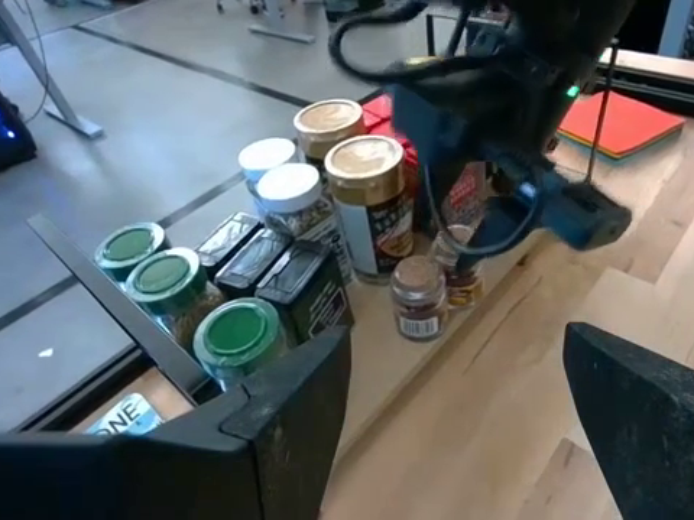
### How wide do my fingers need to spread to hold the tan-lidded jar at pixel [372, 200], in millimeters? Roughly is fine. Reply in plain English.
55 millimetres, roughly.

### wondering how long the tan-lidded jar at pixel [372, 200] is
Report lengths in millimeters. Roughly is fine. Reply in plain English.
Maybe 118 millimetres.

